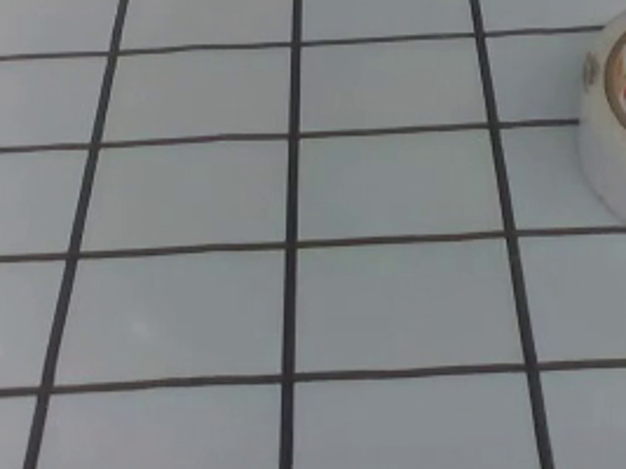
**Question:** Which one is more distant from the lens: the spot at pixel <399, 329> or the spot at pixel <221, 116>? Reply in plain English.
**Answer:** The spot at pixel <221, 116> is further away.

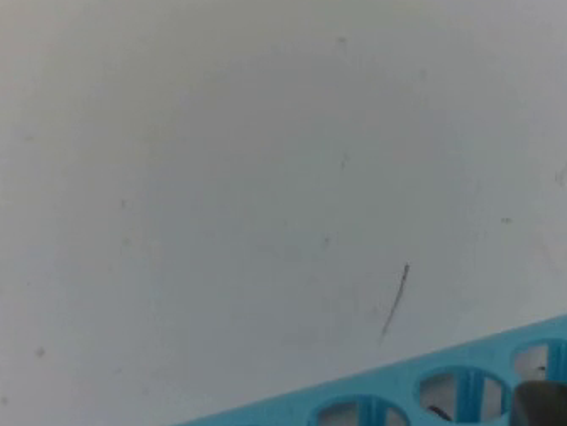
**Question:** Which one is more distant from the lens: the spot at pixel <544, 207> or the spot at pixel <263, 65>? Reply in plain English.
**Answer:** The spot at pixel <544, 207> is further away.

